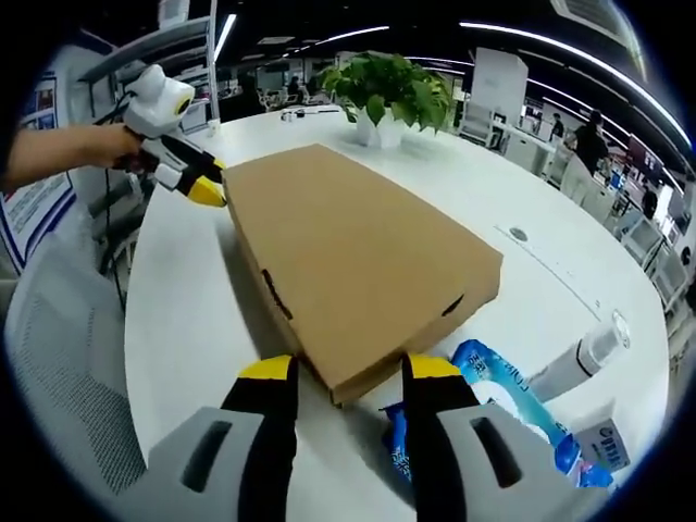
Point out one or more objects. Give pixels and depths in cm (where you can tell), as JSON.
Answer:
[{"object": "box", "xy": [358, 256], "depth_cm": 13.9}, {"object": "grey mesh chair", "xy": [65, 381]}, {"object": "white bottle", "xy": [576, 365]}]

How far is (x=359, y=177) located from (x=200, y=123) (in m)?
2.27

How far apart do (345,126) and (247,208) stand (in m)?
0.81

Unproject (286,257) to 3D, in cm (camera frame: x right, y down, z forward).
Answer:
(-3.9, 0.0, 13.9)

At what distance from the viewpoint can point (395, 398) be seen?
0.515ft

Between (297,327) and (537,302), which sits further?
(537,302)

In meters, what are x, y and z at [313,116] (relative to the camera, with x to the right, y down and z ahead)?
(-0.187, -0.739, 1.039)

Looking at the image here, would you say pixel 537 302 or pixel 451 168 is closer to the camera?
pixel 537 302

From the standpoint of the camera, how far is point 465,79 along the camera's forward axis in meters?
3.61

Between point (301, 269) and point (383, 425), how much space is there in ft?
0.44

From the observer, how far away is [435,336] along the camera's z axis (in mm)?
122

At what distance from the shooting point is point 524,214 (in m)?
0.38

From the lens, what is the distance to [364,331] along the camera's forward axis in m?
0.10

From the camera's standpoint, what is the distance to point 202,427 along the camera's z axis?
46 millimetres

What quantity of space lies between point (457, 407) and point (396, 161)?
1.811 feet

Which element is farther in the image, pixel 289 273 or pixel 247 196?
pixel 247 196

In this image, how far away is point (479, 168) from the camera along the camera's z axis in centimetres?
56.0

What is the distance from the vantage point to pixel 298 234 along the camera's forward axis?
15.5cm
